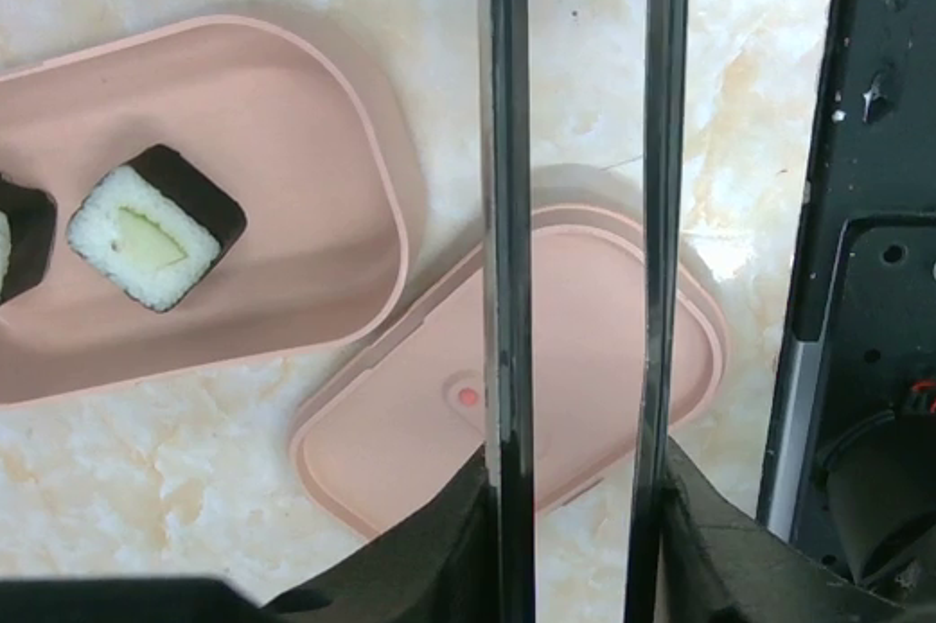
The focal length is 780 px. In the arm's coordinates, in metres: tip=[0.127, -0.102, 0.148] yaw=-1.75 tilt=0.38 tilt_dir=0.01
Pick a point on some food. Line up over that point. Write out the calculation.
Food: at (157, 223)
Spot straight below the gripper: (608, 241)
Gap right in the picture ≈ -0.144 m
Gap up in the picture ≈ 0.008 m
Picture right, in the arm's axes = (cos(yaw), sin(yaw)) = (cos(-1.75), sin(-1.75)) = (-0.178, -0.984)
Picture up, in the arm's axes = (-sin(yaw), cos(yaw)) = (0.984, -0.178)
Move = gap right × picture right + gap up × picture up = -0.144 × (-0.178, -0.984) + 0.008 × (0.984, -0.178) = (0.034, 0.140) m
Goal = tip + move = (0.127, -0.102) + (0.034, 0.140) = (0.161, 0.038) m
Length of the move = √(0.034² + 0.140²) = 0.144 m
Lined up before moving (within 0.02 m)? 0.144 ≥ 0.02, so no
